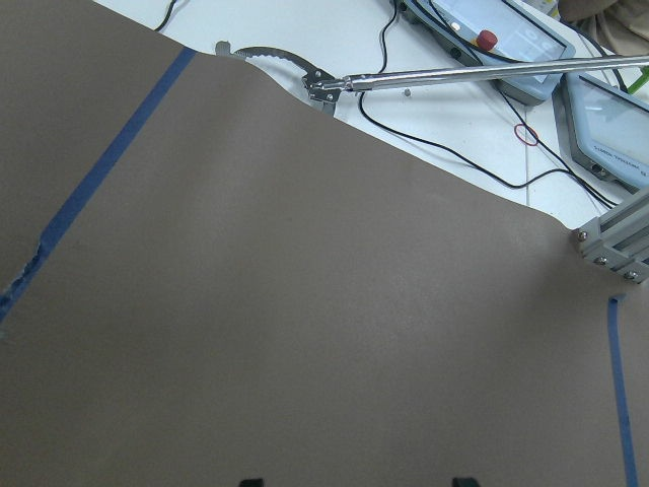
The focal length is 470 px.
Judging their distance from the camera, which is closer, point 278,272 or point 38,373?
point 38,373

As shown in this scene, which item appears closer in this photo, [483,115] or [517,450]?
[517,450]

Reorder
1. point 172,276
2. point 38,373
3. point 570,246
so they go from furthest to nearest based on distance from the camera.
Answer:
point 570,246, point 172,276, point 38,373

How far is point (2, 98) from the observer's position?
0.290 metres

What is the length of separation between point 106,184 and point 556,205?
1.814 ft

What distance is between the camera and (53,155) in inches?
11.12

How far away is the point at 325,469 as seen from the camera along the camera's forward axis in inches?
9.76

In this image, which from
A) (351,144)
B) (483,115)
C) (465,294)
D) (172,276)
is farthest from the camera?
(483,115)

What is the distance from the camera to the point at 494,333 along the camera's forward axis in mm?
336

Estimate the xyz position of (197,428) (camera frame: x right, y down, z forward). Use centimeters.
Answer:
(-6.4, 9.1, 23.6)

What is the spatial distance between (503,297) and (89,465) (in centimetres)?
28.7

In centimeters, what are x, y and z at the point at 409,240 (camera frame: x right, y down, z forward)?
(6.3, -0.4, 35.1)

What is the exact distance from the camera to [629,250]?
1.279 ft

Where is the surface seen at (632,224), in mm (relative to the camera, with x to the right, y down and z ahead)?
(243, -17, 371)

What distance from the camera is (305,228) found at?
32.2 cm

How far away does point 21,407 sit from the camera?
8.42 inches

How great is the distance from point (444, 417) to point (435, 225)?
0.479 feet

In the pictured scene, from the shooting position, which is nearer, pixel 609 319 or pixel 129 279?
pixel 129 279

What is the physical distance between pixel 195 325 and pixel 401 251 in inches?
6.15

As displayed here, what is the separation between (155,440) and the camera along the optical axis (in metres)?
0.227

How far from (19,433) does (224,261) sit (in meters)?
0.132

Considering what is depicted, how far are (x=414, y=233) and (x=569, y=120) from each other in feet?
1.693

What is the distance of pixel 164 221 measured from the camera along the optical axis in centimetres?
28.7
